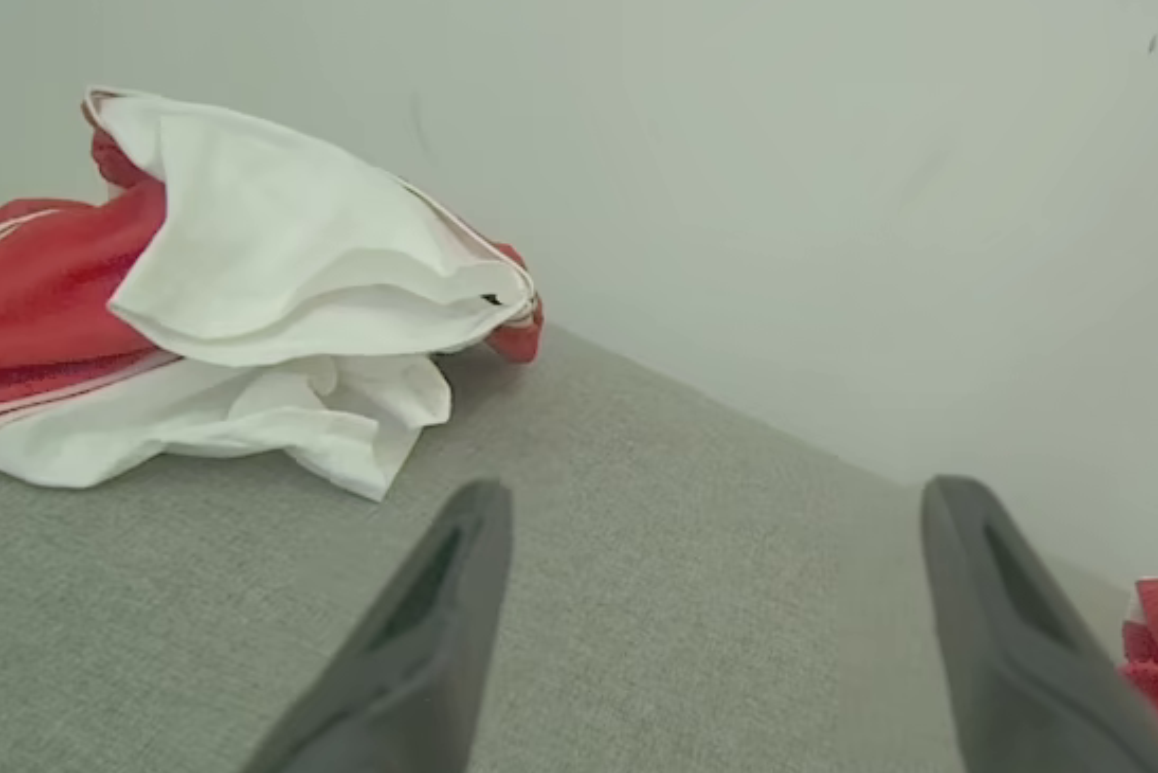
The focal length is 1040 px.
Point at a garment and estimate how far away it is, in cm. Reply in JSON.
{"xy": [219, 314], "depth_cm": 31.0}
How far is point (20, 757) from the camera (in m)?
0.226
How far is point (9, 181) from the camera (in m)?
0.773
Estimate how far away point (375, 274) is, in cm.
32.2
